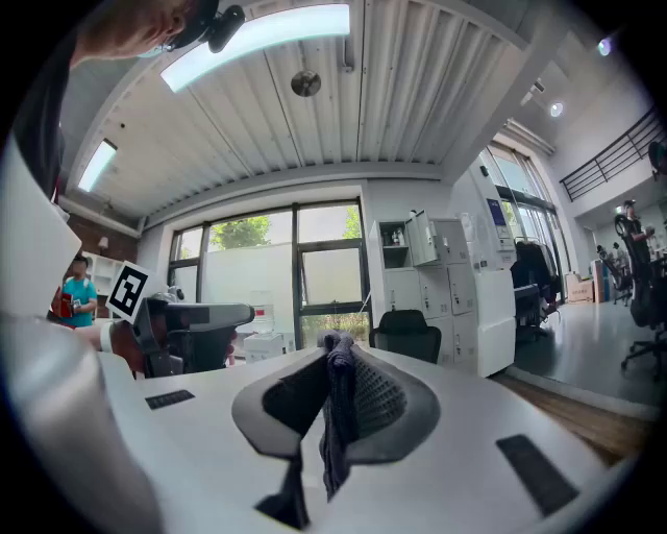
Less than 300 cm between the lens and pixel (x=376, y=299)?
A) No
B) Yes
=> B)
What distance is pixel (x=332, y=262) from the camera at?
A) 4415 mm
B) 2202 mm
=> B)
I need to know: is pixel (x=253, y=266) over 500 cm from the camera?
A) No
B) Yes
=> A)
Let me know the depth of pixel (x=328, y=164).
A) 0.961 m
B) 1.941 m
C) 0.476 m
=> B)
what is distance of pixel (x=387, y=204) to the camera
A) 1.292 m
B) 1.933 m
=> B)
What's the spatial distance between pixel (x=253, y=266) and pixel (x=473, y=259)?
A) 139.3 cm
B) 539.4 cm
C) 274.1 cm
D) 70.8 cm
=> C)
